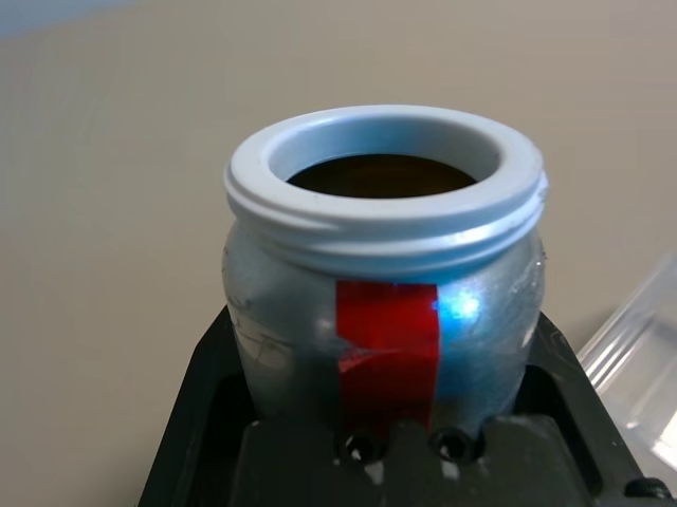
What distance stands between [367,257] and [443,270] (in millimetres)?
12

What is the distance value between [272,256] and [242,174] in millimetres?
15

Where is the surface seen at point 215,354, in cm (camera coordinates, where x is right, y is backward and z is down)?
(-2.6, -8.5, 2.0)

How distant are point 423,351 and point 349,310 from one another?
1.3 cm

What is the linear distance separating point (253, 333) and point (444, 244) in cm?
3.5

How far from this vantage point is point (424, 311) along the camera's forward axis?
63mm

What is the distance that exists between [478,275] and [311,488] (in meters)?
0.039

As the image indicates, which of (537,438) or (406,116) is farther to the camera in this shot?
(406,116)

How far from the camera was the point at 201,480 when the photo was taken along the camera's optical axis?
65mm

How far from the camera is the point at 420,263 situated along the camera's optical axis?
61 millimetres

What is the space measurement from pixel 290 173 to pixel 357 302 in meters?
0.036

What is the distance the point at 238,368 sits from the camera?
0.081 metres

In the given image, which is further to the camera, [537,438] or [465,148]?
[465,148]

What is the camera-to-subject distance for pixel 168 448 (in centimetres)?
6.7

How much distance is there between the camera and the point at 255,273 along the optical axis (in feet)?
0.224

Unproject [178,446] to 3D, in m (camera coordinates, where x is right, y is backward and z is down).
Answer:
(-0.027, -0.068, 0.032)

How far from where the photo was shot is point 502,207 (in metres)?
0.063

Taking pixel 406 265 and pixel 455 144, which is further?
pixel 455 144

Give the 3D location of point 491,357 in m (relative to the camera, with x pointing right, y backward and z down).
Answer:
(0.024, -0.067, 0.017)

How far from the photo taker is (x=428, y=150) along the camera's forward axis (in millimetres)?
91

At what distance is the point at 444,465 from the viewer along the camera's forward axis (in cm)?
5.6
